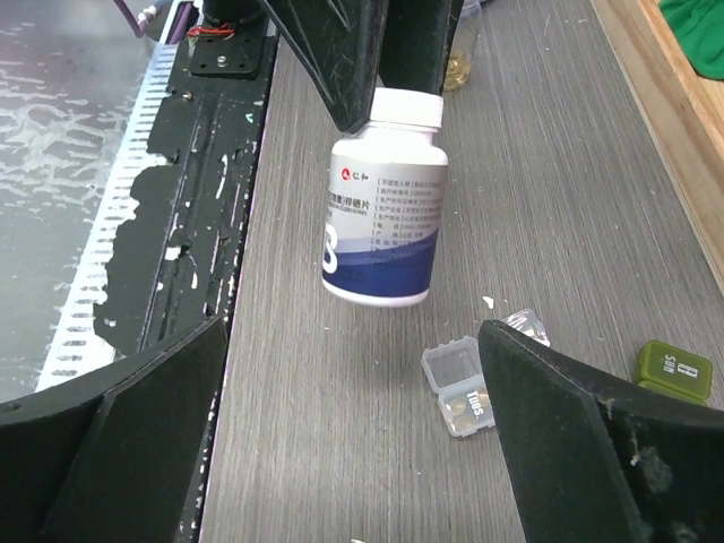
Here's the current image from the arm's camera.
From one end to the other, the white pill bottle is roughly 8 cm.
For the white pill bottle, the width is 5 cm.
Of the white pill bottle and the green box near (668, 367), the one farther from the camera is the green box.
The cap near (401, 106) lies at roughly 17 cm from the camera.
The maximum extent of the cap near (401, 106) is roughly 3 cm.
